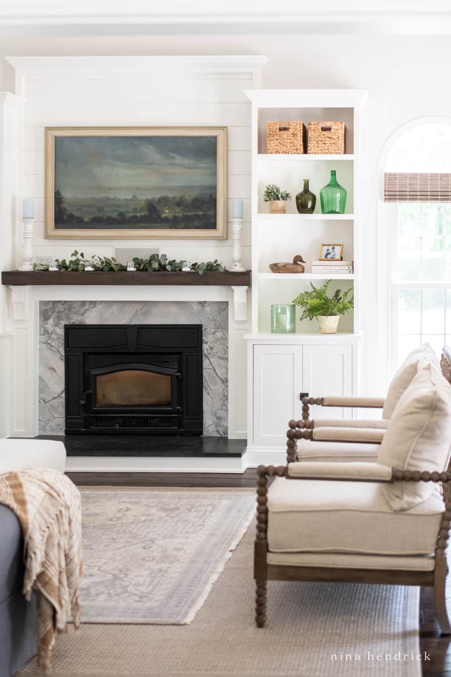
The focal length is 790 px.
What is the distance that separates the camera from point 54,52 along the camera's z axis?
6.23 metres

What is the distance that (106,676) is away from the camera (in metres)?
2.71

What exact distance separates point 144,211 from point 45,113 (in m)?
1.11

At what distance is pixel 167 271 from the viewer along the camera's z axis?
612 cm

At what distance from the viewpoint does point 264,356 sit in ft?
19.3

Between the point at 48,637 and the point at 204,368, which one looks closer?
the point at 48,637

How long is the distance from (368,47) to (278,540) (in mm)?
4427

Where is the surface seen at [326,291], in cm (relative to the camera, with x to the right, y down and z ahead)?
(80, -37, 627)

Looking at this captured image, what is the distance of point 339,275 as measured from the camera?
237 inches

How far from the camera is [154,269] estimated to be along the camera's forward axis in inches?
241

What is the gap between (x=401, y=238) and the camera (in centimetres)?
635

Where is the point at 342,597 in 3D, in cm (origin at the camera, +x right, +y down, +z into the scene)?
(50, 111, 338)

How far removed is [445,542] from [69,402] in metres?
3.99

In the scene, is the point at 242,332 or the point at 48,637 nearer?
the point at 48,637

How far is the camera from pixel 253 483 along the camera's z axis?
5.45 metres

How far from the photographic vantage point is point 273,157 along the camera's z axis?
5.99 metres

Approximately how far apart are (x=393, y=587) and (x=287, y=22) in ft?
10.3

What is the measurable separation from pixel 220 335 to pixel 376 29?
2.60 m

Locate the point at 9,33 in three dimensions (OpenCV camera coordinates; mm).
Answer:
(-1330, -1880, 4867)

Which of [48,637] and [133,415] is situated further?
[133,415]

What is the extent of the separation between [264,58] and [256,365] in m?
2.35
